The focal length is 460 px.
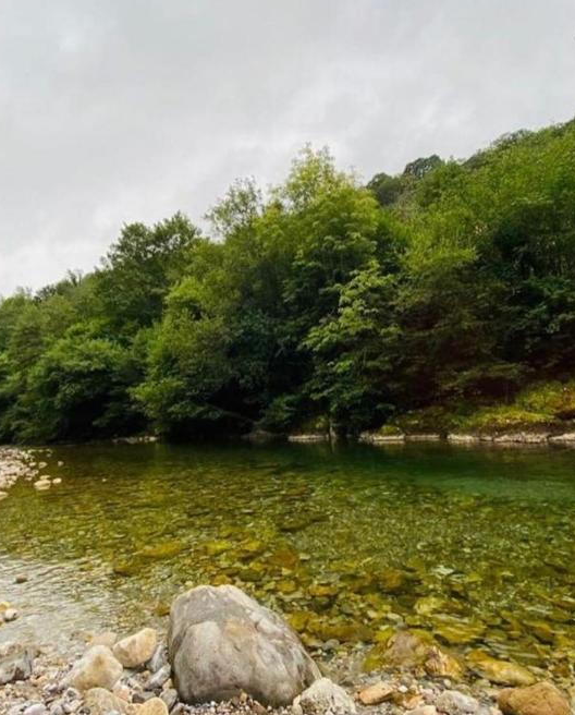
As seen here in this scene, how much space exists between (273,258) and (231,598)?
983 inches

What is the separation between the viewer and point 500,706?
2.91 m

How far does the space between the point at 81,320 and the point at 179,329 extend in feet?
63.3

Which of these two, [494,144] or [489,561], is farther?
[494,144]

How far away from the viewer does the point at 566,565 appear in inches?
205

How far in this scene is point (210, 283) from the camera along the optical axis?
2896 centimetres

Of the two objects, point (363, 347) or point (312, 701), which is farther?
point (363, 347)

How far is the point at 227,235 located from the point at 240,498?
915 inches

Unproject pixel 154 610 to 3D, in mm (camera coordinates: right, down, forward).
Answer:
(-1415, 2680, 4690)

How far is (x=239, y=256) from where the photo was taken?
27765mm

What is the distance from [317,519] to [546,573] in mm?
3641

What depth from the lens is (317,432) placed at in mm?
23329

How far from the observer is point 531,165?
21118 mm

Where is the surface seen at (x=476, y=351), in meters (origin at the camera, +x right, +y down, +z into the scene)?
(7.85, -0.23, 19.23)

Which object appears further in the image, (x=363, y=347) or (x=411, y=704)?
(x=363, y=347)

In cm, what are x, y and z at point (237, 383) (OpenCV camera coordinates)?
(-295, 153, 2687)

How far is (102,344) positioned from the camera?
34066 mm

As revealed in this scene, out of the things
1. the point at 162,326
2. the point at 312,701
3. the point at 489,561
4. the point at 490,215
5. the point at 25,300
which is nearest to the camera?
the point at 312,701

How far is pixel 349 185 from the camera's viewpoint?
2675cm

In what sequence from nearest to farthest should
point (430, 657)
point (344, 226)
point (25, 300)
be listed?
point (430, 657) → point (344, 226) → point (25, 300)

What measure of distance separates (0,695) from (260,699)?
1.90 metres

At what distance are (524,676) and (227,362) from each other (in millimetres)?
23607

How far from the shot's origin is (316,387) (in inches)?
901
